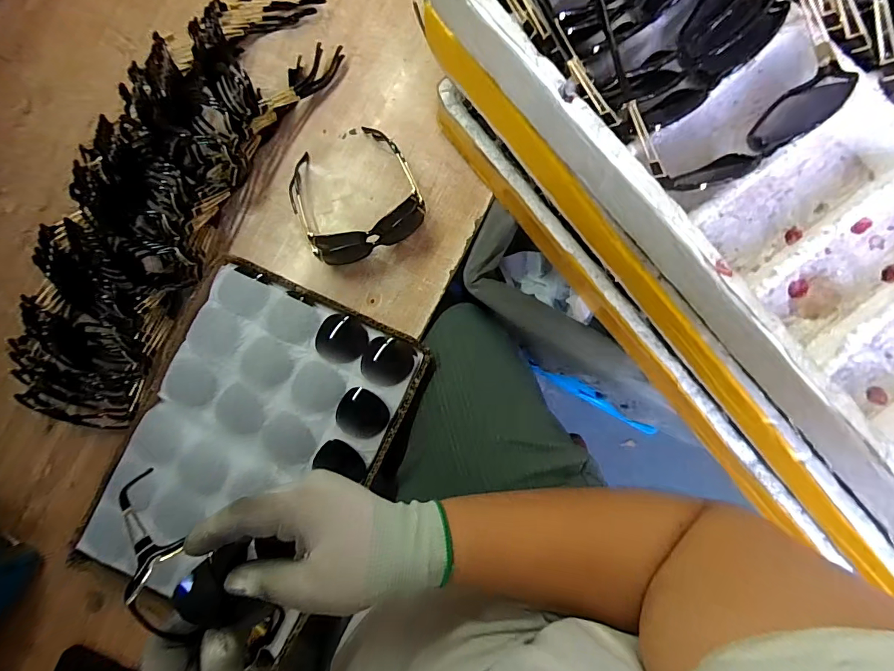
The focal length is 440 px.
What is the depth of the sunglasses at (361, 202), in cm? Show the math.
Edges: (298, 221), (411, 168)
Physical span: about 15.4 cm
Apparent span = sqrt((411 - 298)^2 + (221 - 168)^2) = 125 px
Distance = focal length * physical span / apparent span = 440 * 15.4 / 125 = 54.2 cm
